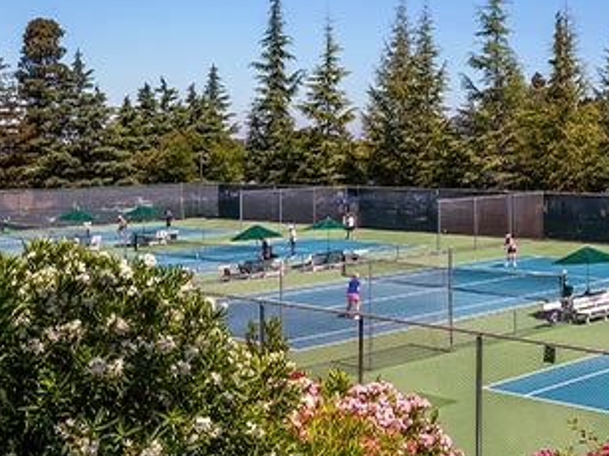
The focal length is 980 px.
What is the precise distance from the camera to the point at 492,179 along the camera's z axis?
203 feet

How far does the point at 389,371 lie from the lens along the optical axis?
20994mm

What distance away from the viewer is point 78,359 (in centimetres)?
755

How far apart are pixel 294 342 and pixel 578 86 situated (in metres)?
49.6

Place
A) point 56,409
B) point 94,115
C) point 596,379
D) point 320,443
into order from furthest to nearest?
point 94,115, point 596,379, point 320,443, point 56,409

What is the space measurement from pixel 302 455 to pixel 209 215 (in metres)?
50.9

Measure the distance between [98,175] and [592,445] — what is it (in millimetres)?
63874

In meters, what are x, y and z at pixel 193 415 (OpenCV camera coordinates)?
(-0.78, 1.36, 7.69)

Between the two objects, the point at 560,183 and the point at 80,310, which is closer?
the point at 80,310

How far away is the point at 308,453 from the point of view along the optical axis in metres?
8.64

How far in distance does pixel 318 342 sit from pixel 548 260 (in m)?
17.2

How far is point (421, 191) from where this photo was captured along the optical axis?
49.2 m

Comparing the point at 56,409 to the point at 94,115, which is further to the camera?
the point at 94,115

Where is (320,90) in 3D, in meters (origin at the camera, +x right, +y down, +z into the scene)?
(1.16, -9.98, 71.66)

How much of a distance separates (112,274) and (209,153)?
244ft

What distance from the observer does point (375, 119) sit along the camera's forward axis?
67.5 m

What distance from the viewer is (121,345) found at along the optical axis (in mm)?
7724

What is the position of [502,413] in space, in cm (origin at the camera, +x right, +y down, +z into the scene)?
(362, 339, 1801)

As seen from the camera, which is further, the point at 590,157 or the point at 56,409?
the point at 590,157

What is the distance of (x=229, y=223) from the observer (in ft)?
191

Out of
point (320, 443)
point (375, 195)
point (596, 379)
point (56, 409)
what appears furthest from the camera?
point (375, 195)

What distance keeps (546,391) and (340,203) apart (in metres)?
33.4

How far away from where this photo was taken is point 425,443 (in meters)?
9.58
